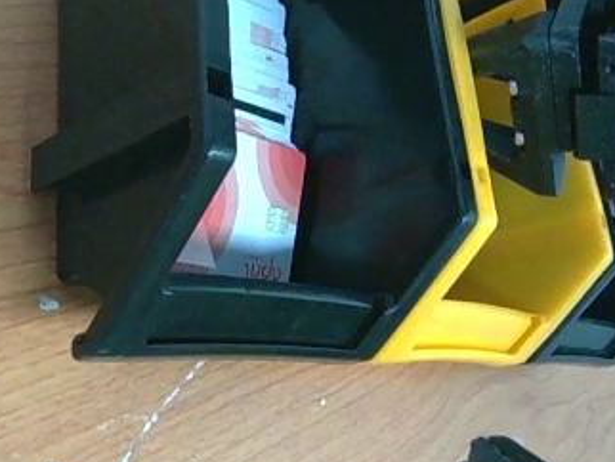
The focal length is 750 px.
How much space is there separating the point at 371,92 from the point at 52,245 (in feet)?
0.415

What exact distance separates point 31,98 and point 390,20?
129 mm

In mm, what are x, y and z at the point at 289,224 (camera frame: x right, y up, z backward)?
(-7, 3, -273)

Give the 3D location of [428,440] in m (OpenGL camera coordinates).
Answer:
(0.053, -0.092, -0.344)

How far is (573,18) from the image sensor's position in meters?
0.255

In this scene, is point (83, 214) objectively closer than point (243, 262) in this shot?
Yes

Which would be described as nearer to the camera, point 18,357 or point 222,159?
point 222,159

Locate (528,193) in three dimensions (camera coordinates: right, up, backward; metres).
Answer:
(0.101, 0.018, -0.364)

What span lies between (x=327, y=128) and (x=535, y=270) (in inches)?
5.14

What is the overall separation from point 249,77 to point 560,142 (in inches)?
4.37

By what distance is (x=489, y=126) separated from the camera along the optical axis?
0.980 ft

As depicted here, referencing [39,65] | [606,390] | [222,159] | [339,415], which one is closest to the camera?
[222,159]

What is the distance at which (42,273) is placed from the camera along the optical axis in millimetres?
208

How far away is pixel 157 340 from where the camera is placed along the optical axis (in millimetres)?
193

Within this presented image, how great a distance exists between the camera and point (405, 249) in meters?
0.256

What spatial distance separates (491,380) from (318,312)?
19.9 centimetres

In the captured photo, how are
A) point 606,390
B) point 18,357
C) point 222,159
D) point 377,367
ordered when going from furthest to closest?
1. point 606,390
2. point 377,367
3. point 18,357
4. point 222,159

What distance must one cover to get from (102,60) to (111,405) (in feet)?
0.333

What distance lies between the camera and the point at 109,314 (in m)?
0.176

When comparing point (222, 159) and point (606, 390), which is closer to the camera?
point (222, 159)

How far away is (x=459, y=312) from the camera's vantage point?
29.3cm

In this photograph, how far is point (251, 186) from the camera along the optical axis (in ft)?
0.841

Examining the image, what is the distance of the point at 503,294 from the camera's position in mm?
361
